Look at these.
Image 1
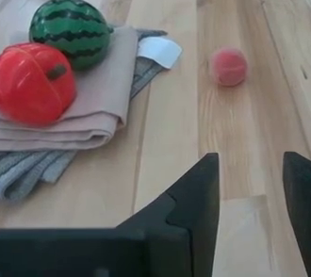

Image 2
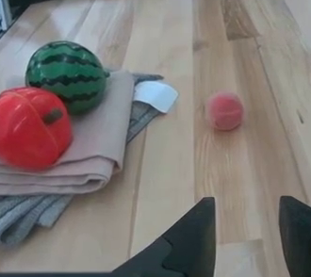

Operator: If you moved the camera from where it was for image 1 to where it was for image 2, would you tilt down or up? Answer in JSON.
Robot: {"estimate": "up"}
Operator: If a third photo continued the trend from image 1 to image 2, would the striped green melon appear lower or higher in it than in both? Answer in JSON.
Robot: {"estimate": "lower"}
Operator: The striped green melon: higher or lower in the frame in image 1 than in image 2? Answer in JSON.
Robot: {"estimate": "higher"}
